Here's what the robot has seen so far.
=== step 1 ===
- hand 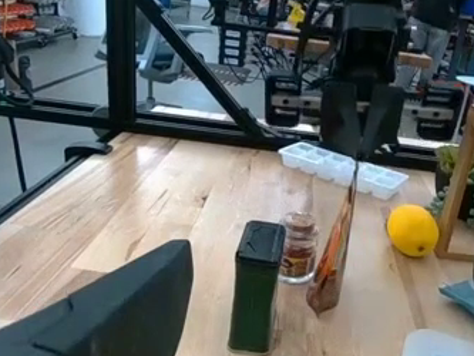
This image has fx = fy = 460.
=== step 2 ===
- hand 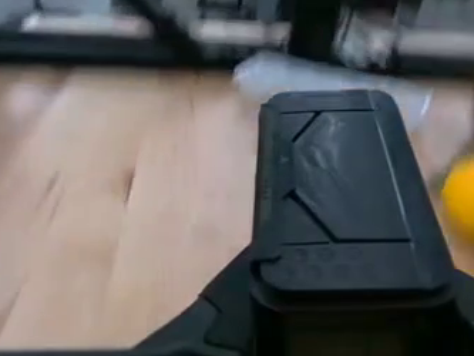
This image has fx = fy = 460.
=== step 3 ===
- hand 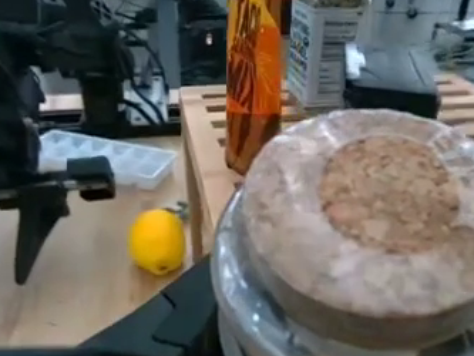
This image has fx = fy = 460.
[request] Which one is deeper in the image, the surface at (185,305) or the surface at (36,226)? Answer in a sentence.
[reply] Given the surface at (36,226) and the surface at (185,305), the farther one from the lens is the surface at (36,226).
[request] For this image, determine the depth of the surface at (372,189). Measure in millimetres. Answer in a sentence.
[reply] Along the camera's viewing axis, the surface at (372,189) is 59 mm out.
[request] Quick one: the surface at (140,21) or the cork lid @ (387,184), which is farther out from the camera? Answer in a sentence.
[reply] Seen from the camera, of the cork lid @ (387,184) and the surface at (140,21) the further one is the surface at (140,21).
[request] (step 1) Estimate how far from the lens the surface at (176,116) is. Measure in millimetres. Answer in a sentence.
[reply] The surface at (176,116) appears at a camera distance of 826 mm.
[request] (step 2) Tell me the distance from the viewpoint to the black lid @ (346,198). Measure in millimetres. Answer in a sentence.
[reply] The estimated depth of the black lid @ (346,198) from the camera is 79 mm.
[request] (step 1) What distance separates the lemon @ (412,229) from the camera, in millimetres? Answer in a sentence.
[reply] The z-distance from the camera to the lemon @ (412,229) is 463 mm.
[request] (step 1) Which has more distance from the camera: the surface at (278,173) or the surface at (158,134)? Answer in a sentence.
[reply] Ranking the surface at (158,134) and the surface at (278,173) by depth, the farther comes out as the surface at (158,134).
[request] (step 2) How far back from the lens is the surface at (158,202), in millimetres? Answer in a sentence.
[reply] The z-distance from the camera to the surface at (158,202) is 316 mm.
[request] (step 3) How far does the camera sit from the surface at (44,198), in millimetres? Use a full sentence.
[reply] The camera's distance to the surface at (44,198) comes out to 408 mm.
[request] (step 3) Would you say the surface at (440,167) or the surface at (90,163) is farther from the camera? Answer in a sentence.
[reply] As for the surface at (440,167) and the surface at (90,163), the farther away is the surface at (90,163).
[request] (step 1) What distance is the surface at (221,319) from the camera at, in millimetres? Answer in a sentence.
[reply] Along the camera's viewing axis, the surface at (221,319) is 374 mm out.
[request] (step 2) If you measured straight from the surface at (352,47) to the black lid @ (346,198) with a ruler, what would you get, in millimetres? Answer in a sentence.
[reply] The surface at (352,47) and the black lid @ (346,198) sit about 478 mm from each other.
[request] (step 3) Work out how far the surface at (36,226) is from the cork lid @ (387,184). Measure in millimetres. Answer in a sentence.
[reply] The actual distance between the surface at (36,226) and the cork lid @ (387,184) is close to 394 mm.
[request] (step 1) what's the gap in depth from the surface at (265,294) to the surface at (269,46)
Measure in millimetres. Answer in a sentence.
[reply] Compared with the surface at (265,294), the surface at (269,46) is farther from the lens by 1897 mm.
